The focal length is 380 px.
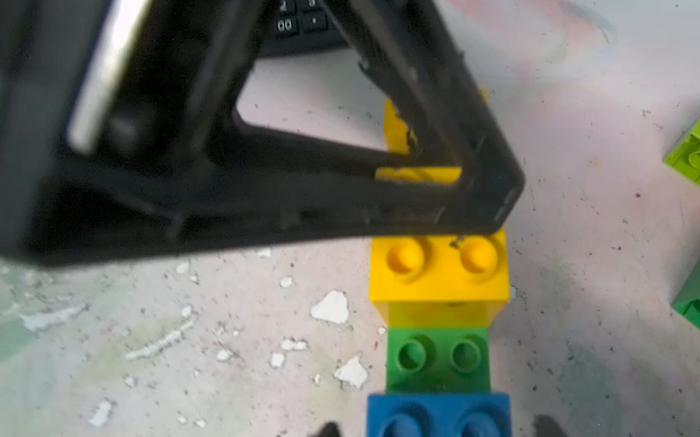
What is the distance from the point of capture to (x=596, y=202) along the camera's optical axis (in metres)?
0.22

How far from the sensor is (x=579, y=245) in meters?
0.21

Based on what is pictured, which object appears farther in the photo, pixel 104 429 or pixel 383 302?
pixel 104 429

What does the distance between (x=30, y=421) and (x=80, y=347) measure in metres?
0.04

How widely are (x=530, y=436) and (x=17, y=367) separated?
0.921 ft

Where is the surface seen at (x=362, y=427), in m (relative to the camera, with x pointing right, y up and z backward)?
(0.008, -0.101, -0.200)

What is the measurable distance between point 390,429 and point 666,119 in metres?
0.29

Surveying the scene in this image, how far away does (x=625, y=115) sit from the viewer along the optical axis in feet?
0.78

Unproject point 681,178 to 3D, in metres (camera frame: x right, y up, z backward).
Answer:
(0.218, 0.025, -0.213)

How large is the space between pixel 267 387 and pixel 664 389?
8.40 inches

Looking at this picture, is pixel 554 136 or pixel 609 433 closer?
pixel 609 433

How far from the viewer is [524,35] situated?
11.16 inches

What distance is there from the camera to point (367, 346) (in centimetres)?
21.6

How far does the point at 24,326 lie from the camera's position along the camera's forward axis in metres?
0.26

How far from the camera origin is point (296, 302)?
0.769 feet

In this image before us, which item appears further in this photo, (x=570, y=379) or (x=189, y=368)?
(x=189, y=368)

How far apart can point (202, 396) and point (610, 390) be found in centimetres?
21.9

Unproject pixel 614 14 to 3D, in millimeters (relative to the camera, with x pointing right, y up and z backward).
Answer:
(217, 158, -276)

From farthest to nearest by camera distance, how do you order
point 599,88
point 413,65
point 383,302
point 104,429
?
point 599,88 → point 104,429 → point 383,302 → point 413,65

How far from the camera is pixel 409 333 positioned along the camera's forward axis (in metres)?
0.11

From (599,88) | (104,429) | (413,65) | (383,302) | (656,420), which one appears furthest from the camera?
(599,88)

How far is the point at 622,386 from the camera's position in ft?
0.59

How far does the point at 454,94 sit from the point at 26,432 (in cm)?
27.9
